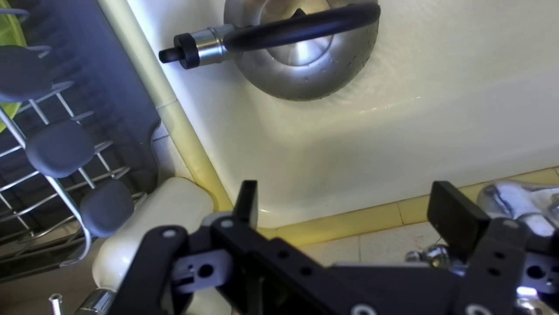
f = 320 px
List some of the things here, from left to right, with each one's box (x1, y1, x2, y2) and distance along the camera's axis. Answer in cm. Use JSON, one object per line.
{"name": "gray dish rack", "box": [0, 0, 160, 283], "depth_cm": 31.1}
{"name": "green plate", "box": [0, 0, 27, 132], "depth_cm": 26.9}
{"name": "white plastic bottle", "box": [92, 178, 231, 315], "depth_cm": 34.1}
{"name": "white sink", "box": [129, 0, 559, 228], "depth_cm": 44.8}
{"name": "stainless steel kettle", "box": [159, 0, 380, 101], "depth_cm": 32.9}

